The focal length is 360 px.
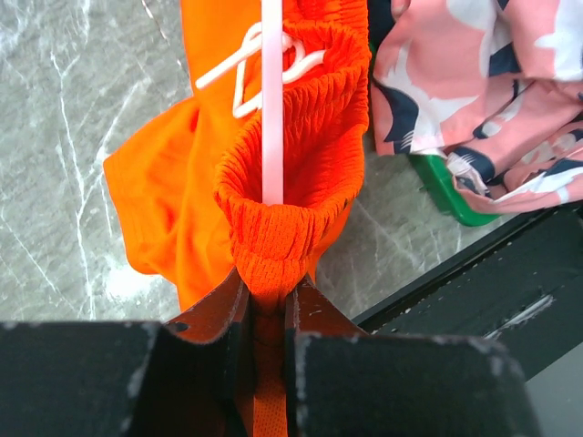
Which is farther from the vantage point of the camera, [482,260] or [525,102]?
[482,260]

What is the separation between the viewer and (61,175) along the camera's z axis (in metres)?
0.348

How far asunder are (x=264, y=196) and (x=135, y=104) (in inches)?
12.02

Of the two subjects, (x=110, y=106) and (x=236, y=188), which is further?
(x=110, y=106)

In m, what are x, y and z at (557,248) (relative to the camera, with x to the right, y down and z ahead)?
(0.263, 0.028, 0.347)

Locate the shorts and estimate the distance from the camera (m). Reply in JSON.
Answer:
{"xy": [274, 219], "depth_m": 0.099}

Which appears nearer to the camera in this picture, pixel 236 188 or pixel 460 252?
pixel 236 188

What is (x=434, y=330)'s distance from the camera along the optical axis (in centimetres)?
33.7

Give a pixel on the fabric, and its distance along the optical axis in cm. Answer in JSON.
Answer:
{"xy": [266, 293], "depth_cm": 10.1}

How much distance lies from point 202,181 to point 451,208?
214 millimetres

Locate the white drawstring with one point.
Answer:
(244, 75)

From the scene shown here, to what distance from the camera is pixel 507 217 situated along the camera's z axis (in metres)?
0.354

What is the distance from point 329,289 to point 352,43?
237 millimetres

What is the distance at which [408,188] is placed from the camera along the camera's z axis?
13.90 inches

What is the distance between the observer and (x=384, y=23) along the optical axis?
0.893 ft

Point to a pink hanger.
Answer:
(271, 101)

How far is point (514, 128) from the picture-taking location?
30.7 centimetres

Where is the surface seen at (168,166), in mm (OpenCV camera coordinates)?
(-116, -52, 337)

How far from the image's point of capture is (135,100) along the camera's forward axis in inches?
14.08

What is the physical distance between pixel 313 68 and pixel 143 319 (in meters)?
0.282

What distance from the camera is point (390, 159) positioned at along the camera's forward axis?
0.355 m
